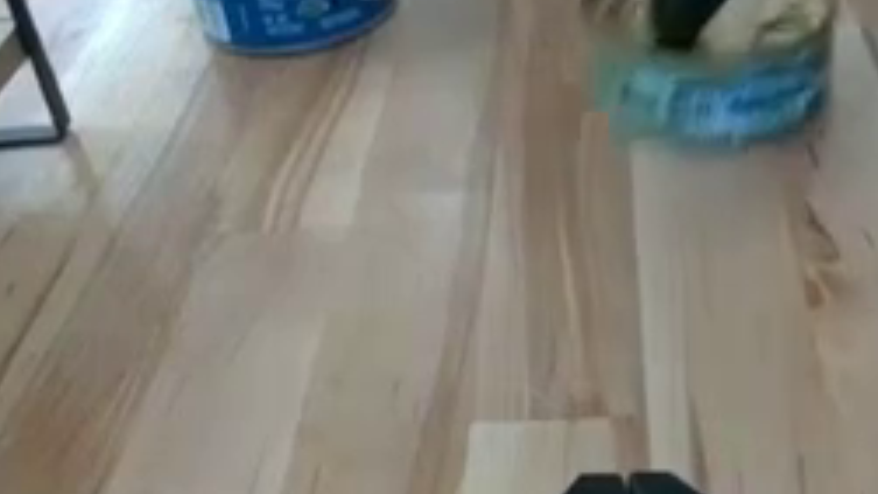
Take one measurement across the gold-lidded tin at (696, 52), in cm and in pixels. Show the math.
Actual size ≈ 7.5 cm
Edge pixels: (595, 50), (825, 56)
Apparent size = √((825 - 595)² + (56 - 50)²) = 230 px
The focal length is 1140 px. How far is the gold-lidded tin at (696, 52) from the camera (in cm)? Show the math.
Distance = focal length · actual size / apparent size = 1140 · 7.5 / 230 = 37.2 cm
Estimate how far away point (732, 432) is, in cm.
27.0
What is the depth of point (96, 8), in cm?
49.7
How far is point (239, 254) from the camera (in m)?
0.345
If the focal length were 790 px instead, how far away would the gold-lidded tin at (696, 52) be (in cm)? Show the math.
Distance = focal length · actual size / apparent size = 790 · 7.5 / 230 = 25.8 cm
